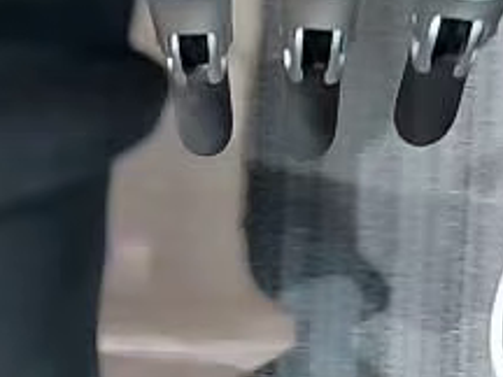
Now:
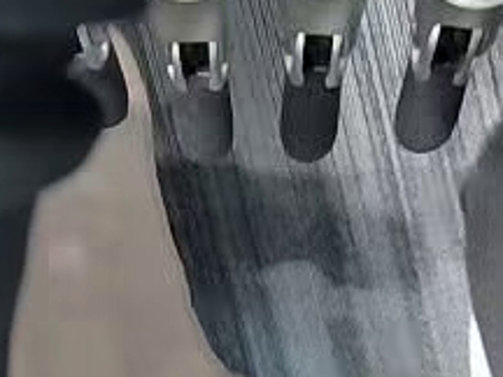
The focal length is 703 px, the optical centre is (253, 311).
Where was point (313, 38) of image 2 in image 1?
on the gripper
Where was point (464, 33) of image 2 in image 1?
on the gripper
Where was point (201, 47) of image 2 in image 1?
on the gripper
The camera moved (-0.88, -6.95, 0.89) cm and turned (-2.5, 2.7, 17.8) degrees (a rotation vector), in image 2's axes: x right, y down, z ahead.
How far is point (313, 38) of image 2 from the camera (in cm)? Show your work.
Same point in image 1: it moves with the camera, so can't triangulate
Depth by eye ≈ 15.2 cm
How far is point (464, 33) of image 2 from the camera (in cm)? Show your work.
Same point in image 1: it moves with the camera, so can't triangulate
Depth by eye ≈ 13.2 cm
